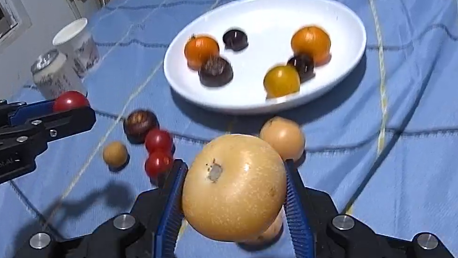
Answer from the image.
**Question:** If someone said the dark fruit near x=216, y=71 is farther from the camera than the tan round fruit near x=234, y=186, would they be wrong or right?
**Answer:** right

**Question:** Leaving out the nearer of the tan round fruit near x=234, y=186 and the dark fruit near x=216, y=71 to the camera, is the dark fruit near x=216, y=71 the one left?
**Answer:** yes

